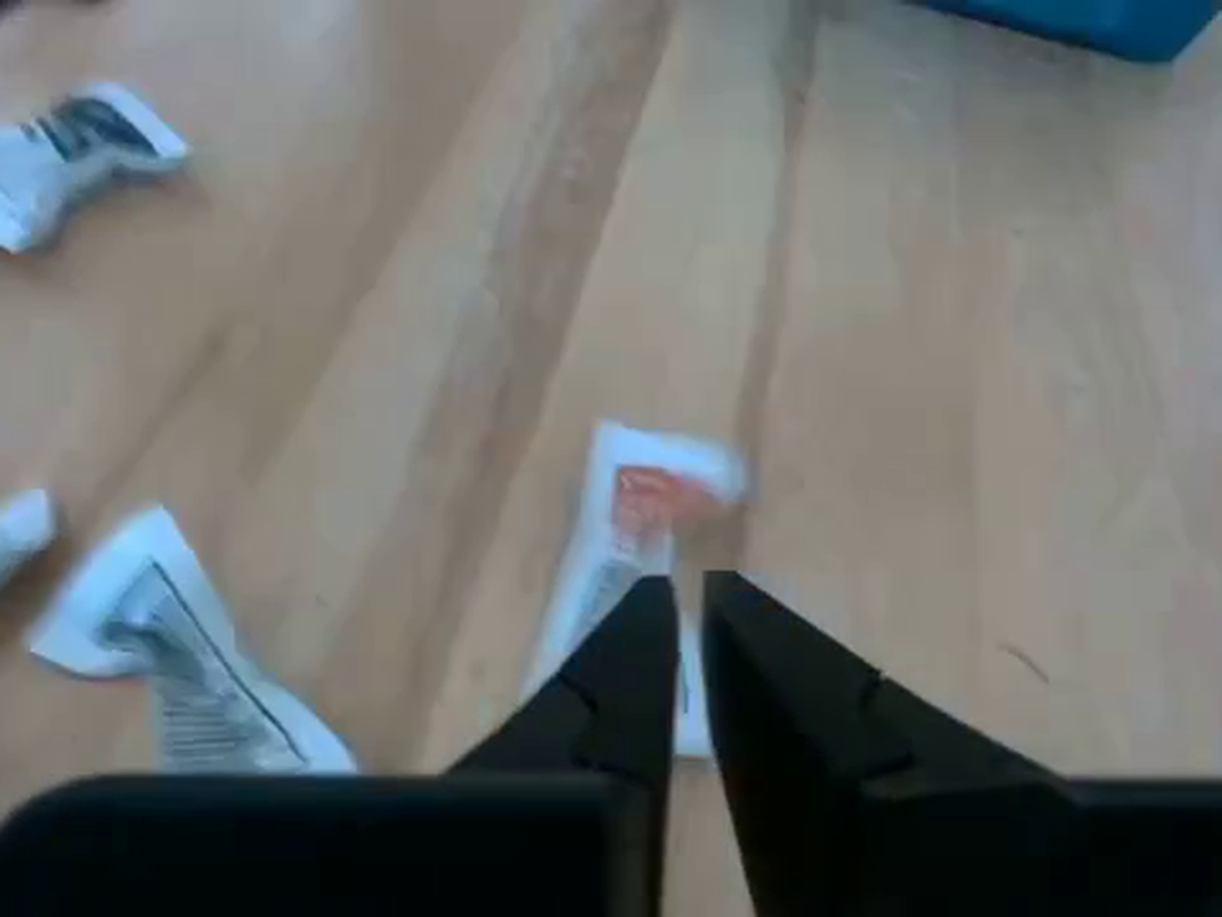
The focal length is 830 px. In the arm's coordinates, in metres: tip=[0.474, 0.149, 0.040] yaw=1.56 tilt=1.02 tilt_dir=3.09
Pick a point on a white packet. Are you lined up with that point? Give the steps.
White packet: pixel (8, 177)
Where the gripper would land if it went straight down: (651, 713)
Offset right in the picture ≈ -0.142 m
Offset up in the picture ≈ 0.106 m
Picture right, in the arm's axes = (cos(yaw), sin(yaw)) = (cos(1.56), sin(1.56)) = (0.011, 1.000)
Picture up, in the arm's axes = (-sin(yaw), cos(yaw)) = (-1.000, 0.011)
Move = offset right × picture right + offset up × picture up = -0.142 × (0.011, 1.000) + 0.106 × (-1.000, 0.011) = (-0.108, -0.141) m
Goal = tip + move = (0.474, 0.149) + (-0.108, -0.141) = (0.366, 0.008) m
Distance to move = √((-0.108)² + (-0.141)²) = 0.178 m
Lined up (within 0.02 m)? 0.178 ≥ 0.02, so no
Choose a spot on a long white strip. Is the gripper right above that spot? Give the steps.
Long white strip: pixel (138, 622)
Where the gripper would land if it went straight down: (651, 713)
Offset right in the picture ≈ -0.084 m
Offset up in the picture ≈ 0.007 m
Picture right, in the arm's axes = (cos(yaw), sin(yaw)) = (cos(1.56), sin(1.56)) = (0.011, 1.000)
Picture up, in the arm's axes = (-sin(yaw), cos(yaw)) = (-1.000, 0.011)
Move = offset right × picture right + offset up × picture up = -0.084 × (0.011, 1.000) + 0.007 × (-1.000, 0.011) = (-0.008, -0.084) m
Goal = tip + move = (0.474, 0.149) + (-0.008, -0.084) = (0.466, 0.065) m
Distance to move = √((-0.008)² + (-0.084)²) = 0.084 m
Lined up (within 0.02 m)? 0.084 ≥ 0.02, so no
